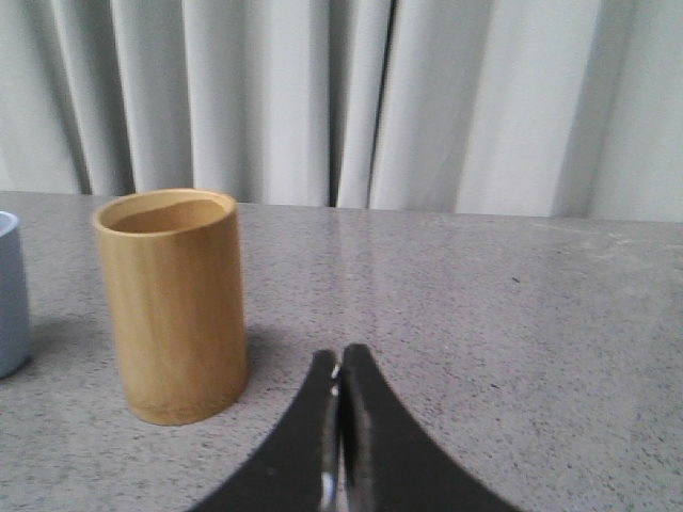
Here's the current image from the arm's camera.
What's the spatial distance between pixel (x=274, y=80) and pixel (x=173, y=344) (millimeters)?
approx. 449mm
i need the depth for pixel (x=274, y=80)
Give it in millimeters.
approx. 662mm
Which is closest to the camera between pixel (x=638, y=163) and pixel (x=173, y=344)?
pixel (x=173, y=344)
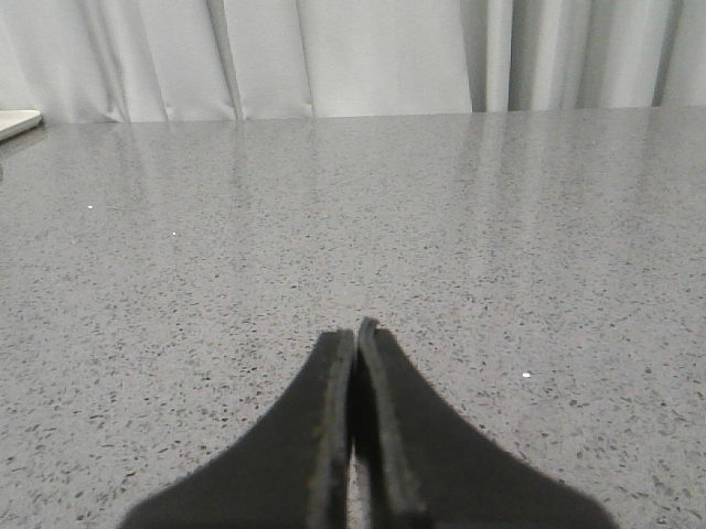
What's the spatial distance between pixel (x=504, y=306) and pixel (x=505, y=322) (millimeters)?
approx. 13mm
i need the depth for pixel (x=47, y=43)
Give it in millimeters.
approx. 636mm
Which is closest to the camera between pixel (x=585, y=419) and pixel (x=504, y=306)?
pixel (x=585, y=419)
